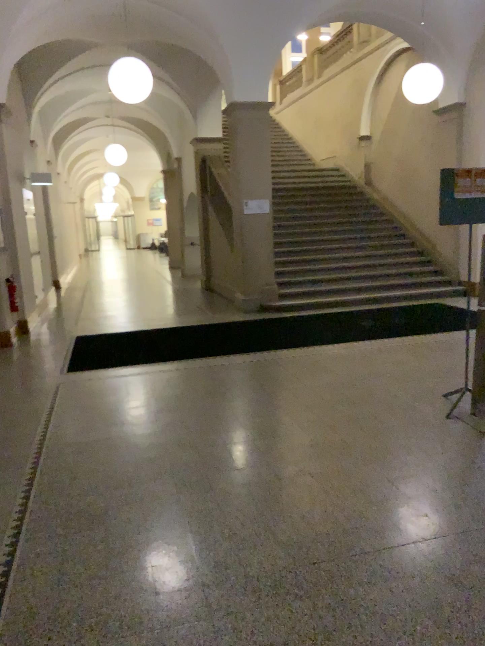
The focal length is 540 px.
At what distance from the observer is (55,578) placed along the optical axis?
7.75 ft

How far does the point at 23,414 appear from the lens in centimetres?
443

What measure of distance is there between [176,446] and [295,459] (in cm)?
83

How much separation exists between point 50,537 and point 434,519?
1.91 meters

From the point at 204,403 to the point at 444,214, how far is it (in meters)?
2.38

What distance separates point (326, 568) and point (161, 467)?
1360mm

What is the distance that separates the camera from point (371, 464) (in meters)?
3.29

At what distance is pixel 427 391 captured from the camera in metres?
4.50

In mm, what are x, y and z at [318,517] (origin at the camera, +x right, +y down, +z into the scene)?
(392, 1027, 2746)

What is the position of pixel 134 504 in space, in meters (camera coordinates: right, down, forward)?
(-0.59, 1.03, 2.95)

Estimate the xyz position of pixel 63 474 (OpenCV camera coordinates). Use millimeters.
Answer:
(-1107, 985, 3346)

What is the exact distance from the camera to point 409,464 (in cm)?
326

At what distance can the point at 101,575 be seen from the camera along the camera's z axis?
237cm

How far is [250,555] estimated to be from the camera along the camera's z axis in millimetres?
2461

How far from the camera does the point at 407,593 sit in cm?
219

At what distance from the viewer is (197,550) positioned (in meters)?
2.51

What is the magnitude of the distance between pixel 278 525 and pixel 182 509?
53cm
